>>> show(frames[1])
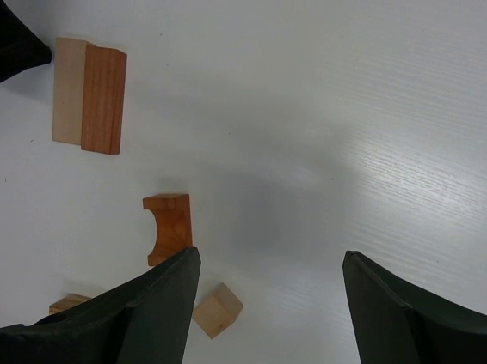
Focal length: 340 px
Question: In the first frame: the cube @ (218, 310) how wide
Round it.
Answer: 4 centimeters

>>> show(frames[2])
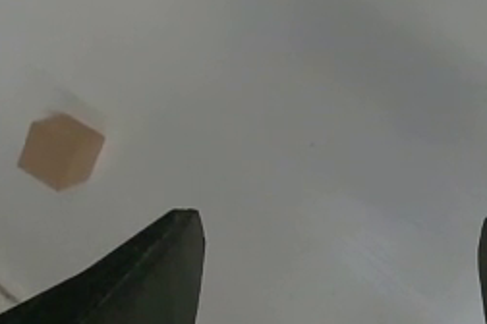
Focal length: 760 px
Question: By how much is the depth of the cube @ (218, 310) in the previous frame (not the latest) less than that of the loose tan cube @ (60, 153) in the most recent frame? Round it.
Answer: 13 centimeters

